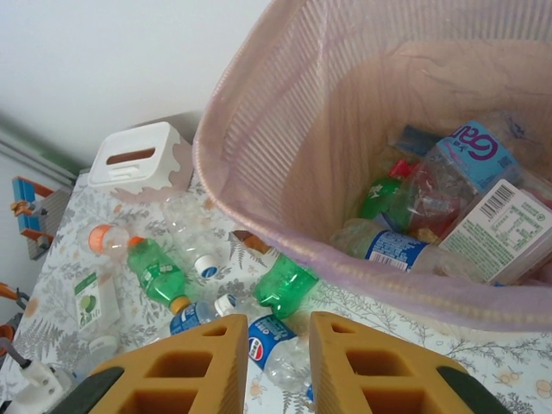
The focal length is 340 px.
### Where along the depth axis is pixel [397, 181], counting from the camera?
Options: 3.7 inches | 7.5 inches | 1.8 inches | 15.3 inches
15.3 inches

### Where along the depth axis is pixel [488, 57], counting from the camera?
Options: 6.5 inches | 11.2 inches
11.2 inches

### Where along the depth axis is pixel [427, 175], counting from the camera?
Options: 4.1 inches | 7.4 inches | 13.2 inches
13.2 inches

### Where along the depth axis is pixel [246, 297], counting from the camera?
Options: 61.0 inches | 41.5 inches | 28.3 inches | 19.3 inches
19.3 inches

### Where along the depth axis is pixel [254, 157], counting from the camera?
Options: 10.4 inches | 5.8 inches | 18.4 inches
10.4 inches

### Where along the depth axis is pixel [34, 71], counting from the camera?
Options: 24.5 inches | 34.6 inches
24.5 inches

